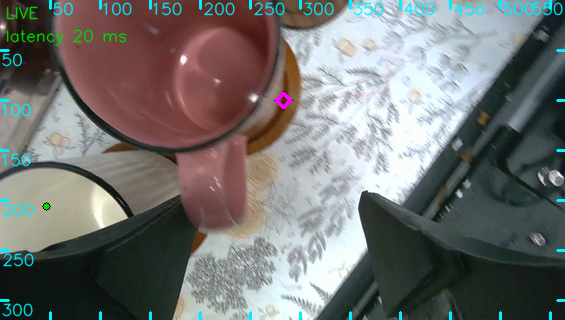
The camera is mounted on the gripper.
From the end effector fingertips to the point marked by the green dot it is 0.121 metres.
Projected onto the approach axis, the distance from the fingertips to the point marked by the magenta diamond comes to 0.098 metres.
